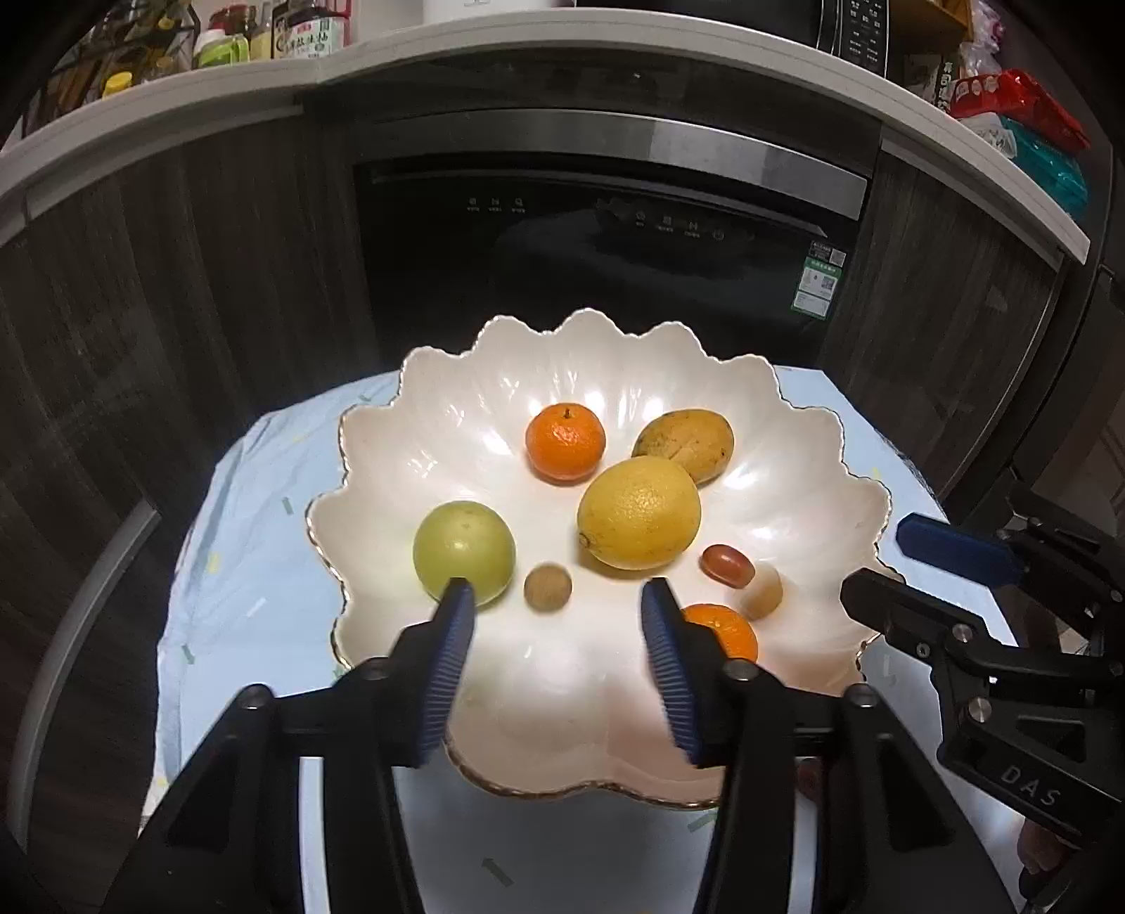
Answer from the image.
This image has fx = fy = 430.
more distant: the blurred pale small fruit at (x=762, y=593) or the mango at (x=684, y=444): The mango.
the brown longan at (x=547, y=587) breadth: 2.2 cm.
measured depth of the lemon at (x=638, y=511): 18.9 cm.
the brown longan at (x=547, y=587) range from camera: 19.1 cm.
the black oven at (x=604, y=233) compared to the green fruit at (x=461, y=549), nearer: The green fruit.
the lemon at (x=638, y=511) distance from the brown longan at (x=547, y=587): 5.3 cm.
